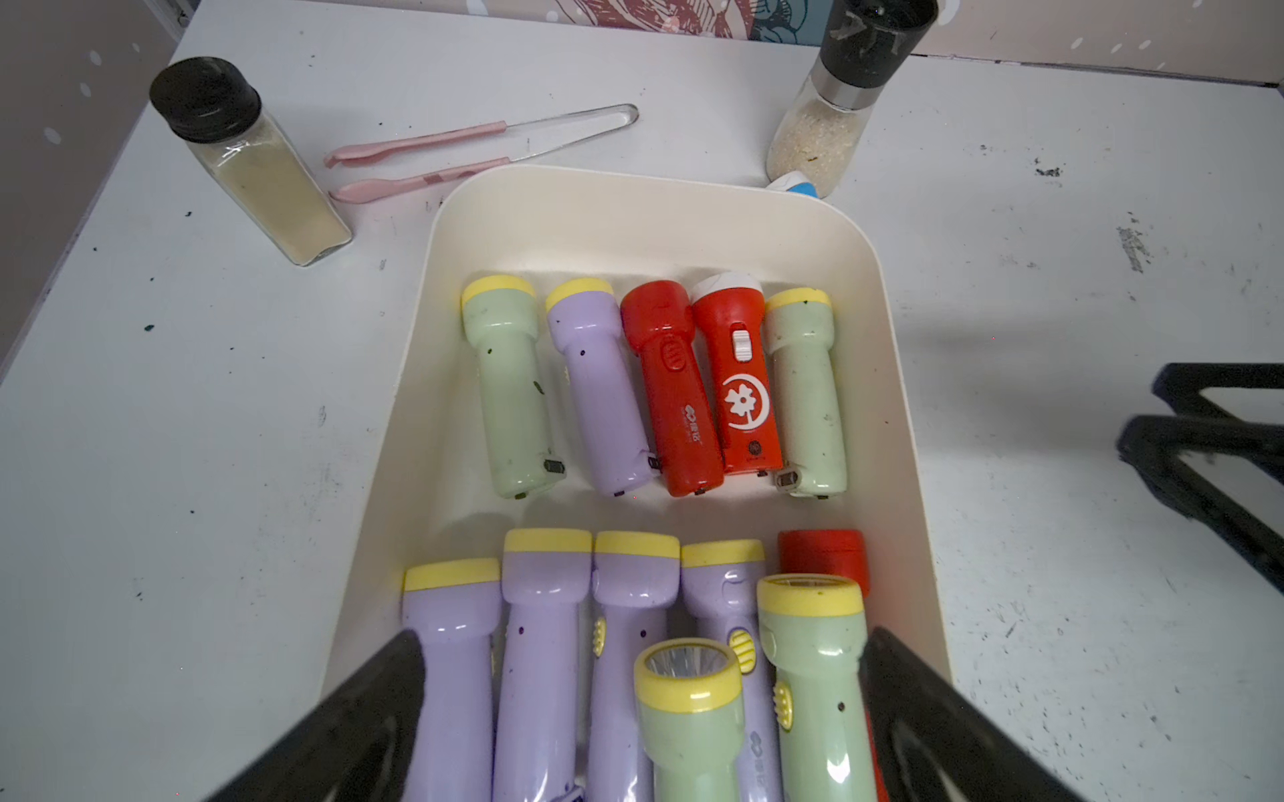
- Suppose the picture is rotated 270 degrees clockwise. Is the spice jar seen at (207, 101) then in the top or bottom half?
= bottom
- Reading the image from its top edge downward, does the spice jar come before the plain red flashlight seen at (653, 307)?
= yes
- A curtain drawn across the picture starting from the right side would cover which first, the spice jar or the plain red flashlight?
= the plain red flashlight
